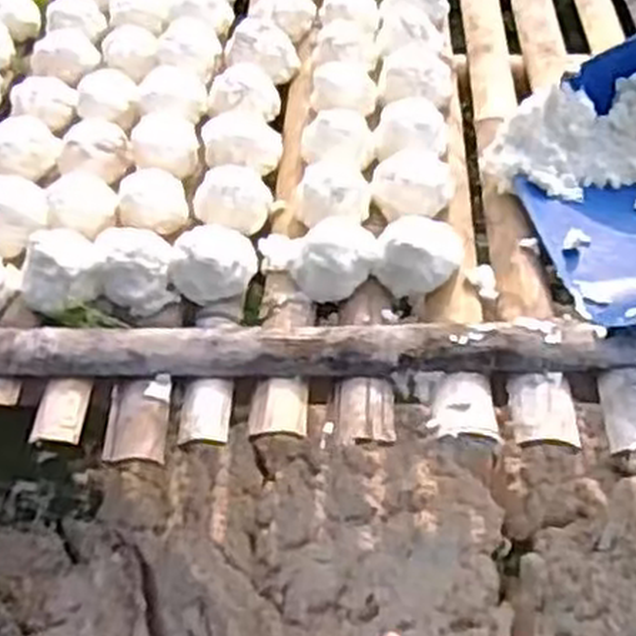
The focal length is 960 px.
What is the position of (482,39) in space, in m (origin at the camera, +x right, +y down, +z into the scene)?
(0.194, -0.328, 1.092)

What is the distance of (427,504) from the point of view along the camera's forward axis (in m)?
1.355

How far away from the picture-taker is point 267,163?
0.961m

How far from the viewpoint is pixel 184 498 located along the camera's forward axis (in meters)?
1.390

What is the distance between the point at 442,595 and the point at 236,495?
0.314 metres

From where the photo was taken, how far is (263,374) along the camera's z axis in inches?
31.88

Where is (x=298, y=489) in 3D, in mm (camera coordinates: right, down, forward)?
(-24, 233, 1388)

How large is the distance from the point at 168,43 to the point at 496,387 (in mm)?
540

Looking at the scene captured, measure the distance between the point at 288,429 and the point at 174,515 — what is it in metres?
0.636

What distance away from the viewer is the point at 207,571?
133.2 cm

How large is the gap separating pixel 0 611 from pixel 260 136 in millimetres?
698

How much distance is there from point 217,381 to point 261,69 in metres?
0.371

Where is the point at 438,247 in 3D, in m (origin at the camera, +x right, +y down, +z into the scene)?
(0.108, -0.064, 0.856)

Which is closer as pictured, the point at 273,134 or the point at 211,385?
the point at 211,385

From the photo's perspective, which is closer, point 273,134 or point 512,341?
point 512,341

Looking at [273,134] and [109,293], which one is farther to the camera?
[273,134]

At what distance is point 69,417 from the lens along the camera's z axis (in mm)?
808

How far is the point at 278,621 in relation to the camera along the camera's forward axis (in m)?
1.290

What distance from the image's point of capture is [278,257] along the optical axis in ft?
2.900

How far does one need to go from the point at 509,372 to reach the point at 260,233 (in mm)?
275

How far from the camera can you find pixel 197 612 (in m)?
1.313
